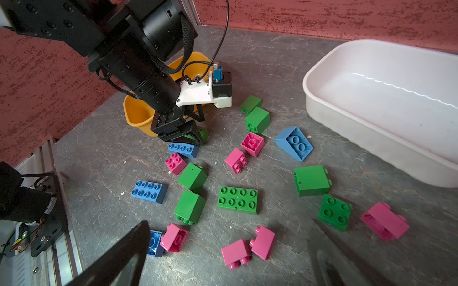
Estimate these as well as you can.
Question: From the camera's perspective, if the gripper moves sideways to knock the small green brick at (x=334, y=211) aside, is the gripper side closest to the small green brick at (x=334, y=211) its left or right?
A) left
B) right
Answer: B) right

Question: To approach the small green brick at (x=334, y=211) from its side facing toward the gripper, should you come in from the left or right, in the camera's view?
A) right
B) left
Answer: B) left

